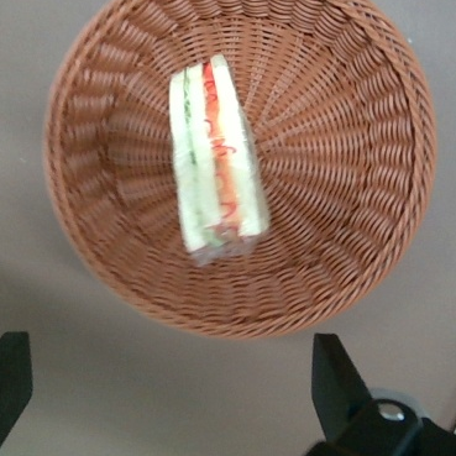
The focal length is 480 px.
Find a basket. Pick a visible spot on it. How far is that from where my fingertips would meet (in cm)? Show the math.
Where the fingertips would meet: at (175, 340), depth ≈ 16.3 cm
Basket: at (333, 88), depth ≈ 38.0 cm
Ahead = object depth - fingertip depth = 38.0 - 16.3 = 21.7 cm
Right of the fingertips ≈ 10.9 cm
Down from the fingertips ≈ -13.1 cm
Distance = √(ahead² + right² + down²) = √(21.7² + 10.9² + (-13.1)²) = 27.6 cm
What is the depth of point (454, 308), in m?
0.43
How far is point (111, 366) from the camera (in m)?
0.47
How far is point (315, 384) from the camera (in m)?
0.14
